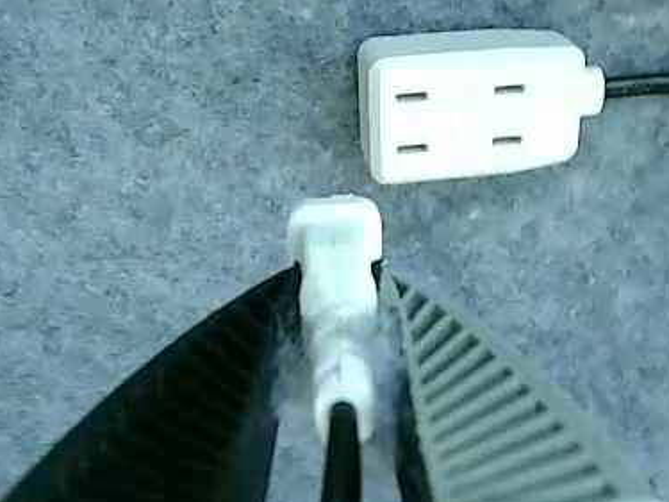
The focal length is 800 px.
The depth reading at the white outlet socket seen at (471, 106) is 7.0in.
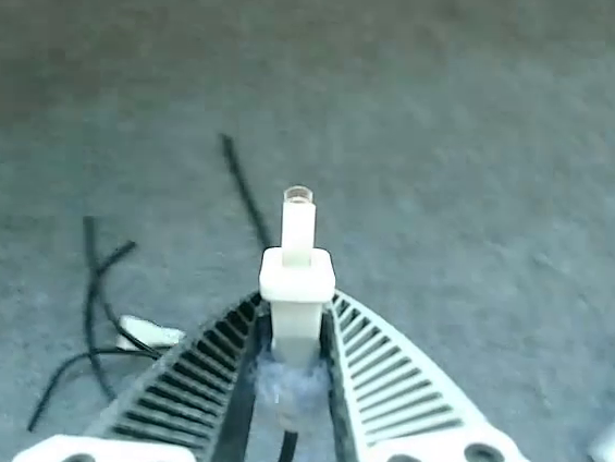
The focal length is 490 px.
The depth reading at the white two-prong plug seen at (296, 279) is 4.3in.
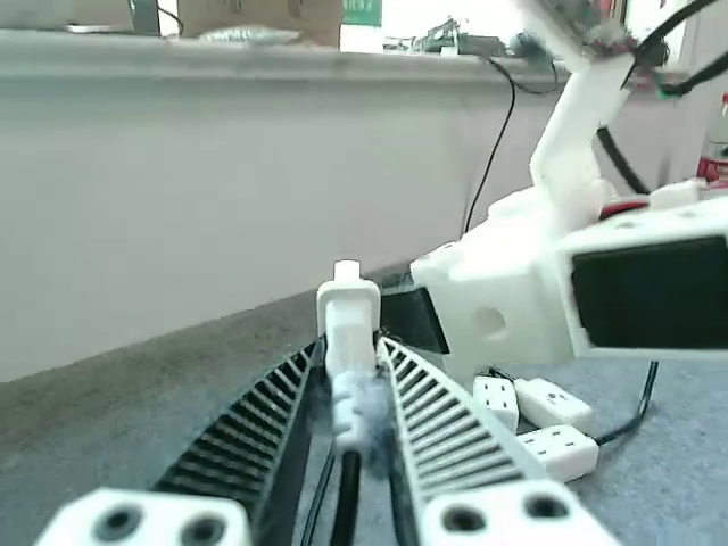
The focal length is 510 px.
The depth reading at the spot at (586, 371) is 17.1in.
